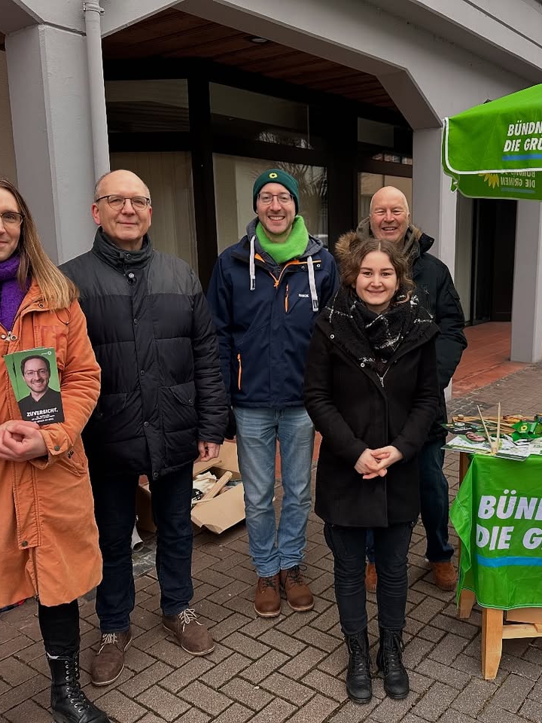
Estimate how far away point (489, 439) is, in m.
2.846
